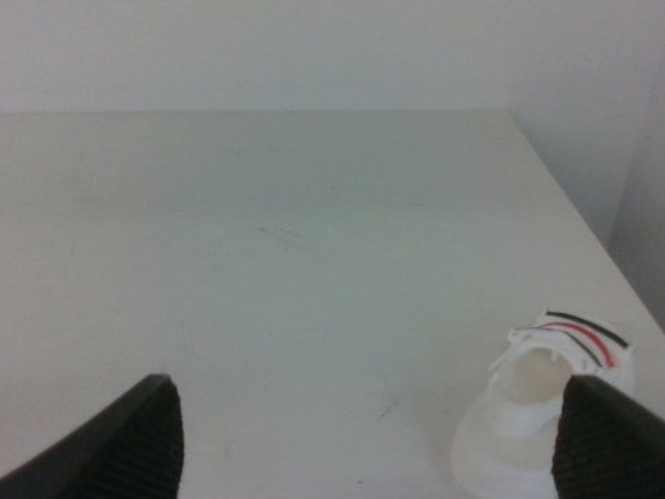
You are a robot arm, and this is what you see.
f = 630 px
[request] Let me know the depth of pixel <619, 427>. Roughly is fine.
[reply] 95 mm
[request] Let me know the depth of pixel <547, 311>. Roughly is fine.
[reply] 379 mm
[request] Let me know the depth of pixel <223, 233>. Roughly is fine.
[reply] 451 mm
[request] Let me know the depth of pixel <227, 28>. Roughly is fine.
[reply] 587 mm
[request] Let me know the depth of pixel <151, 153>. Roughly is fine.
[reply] 560 mm
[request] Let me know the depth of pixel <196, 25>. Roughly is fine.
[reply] 584 mm
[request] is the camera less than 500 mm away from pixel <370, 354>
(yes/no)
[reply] Yes
